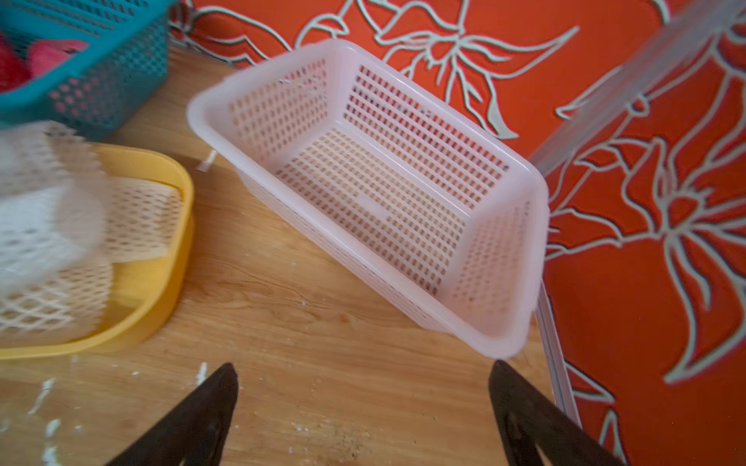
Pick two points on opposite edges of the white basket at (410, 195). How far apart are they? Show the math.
Real span ≈ 35.4 cm
Edge pixels: (248, 68), (537, 293)
Span in pixels = √((537 − 248)² + (293 − 68)²) = 366 px
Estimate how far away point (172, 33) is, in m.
0.446
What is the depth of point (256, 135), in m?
0.305
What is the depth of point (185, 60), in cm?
41.2
